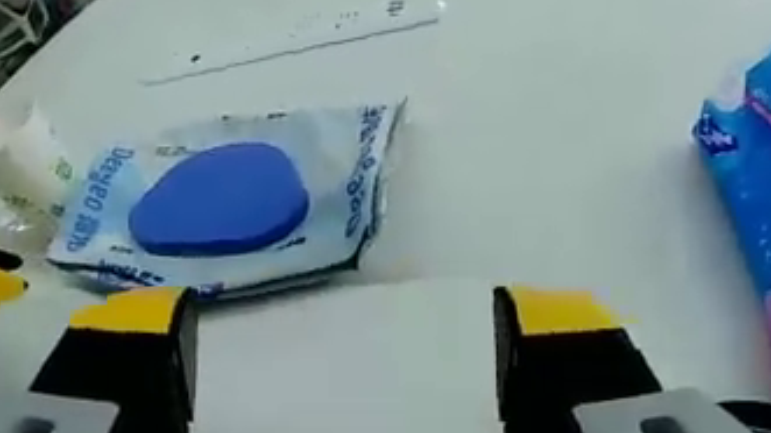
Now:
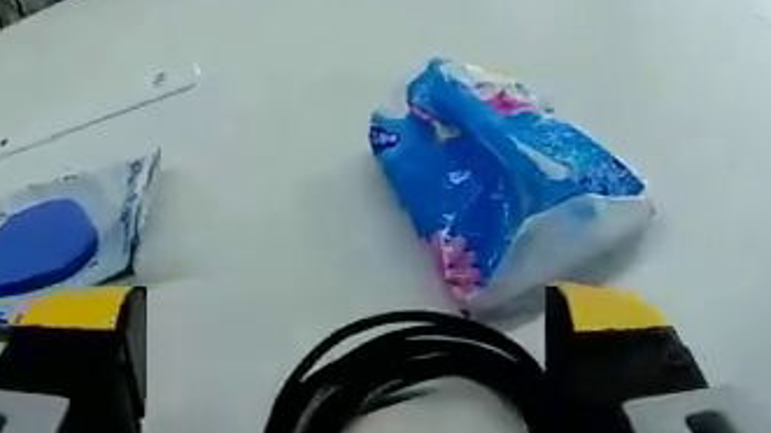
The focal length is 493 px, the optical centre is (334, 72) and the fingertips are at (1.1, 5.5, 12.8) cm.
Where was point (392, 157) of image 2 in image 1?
[728, 166]
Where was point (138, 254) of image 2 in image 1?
[370, 243]
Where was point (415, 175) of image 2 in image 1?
[754, 197]
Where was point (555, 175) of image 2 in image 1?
out of view
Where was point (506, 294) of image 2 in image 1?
out of view
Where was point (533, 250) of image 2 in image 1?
out of view
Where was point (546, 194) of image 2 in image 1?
out of view
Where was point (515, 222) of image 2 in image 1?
out of view
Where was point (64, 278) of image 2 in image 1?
[252, 249]
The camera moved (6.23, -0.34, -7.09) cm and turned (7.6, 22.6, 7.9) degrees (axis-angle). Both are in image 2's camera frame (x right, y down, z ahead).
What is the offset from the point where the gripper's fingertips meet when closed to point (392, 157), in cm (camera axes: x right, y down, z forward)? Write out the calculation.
In image 1: (728, 166)
Lens distortion: too large to triangulate
Depth ≈ 25.7 cm
Right of the camera = (x − centre x) × depth ÷ focal length = (392 − 334) × 25.7 ÷ 493 = 3.0 cm
Down from the camera = (y − centre y) × depth ÷ focal length = (157 − 72) × 25.7 ÷ 493 = 4.4 cm
Offset = (right, down, depth) − fingertips = (3.0, 4.4, 25.7) − (1.1, 5.5, 12.8) = (1.9, -1.1, 12.9) cm
Between the fingers? no
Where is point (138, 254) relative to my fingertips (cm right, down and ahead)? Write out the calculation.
In image 1: (370, 243)
Lens distortion: too large to triangulate
Depth ≈ 27.1 cm
Right of the camera ≈ -12.1 cm
Down from the camera ≈ 11.2 cm
Offset = (right, down, depth) − fingertips = (-12.1, 11.2, 27.1) − (1.1, 5.5, 12.8) = (-13.2, 5.7, 14.3) cm
Between the fingers? no
